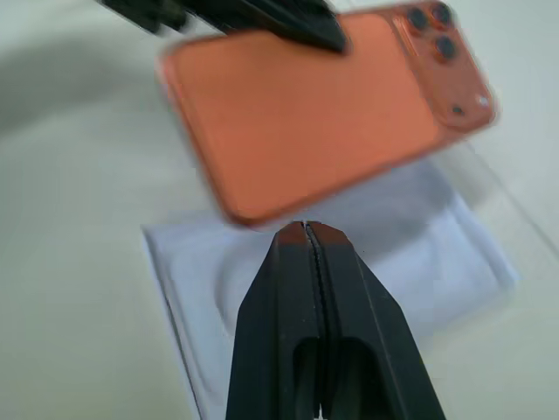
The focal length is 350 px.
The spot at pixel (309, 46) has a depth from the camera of 14 cm.
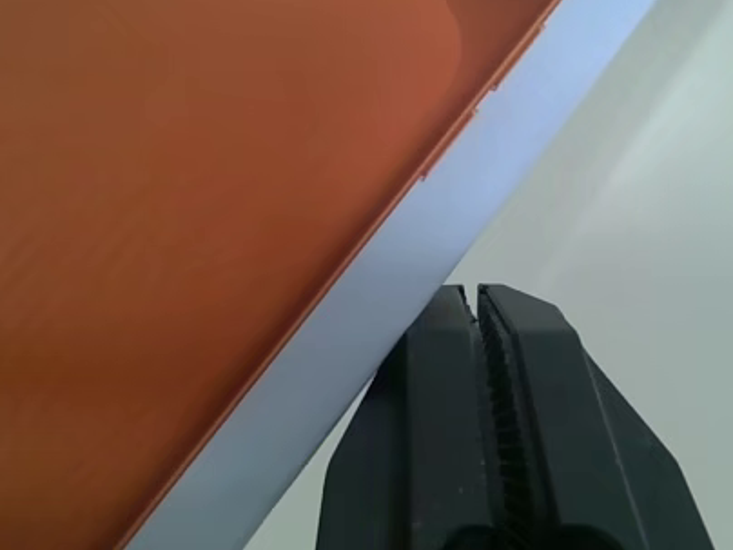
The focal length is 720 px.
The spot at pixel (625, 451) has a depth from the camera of 6 cm.
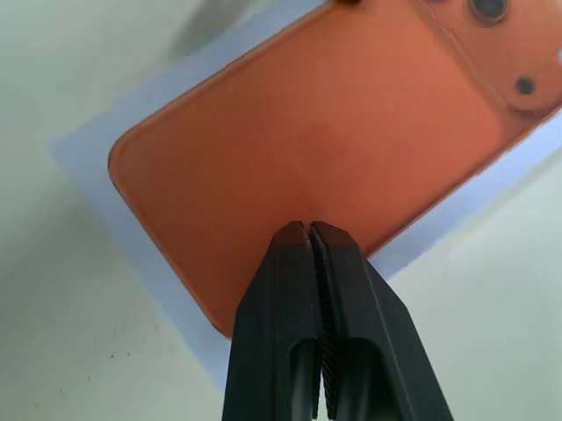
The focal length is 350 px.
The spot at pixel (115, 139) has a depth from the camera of 11 cm.
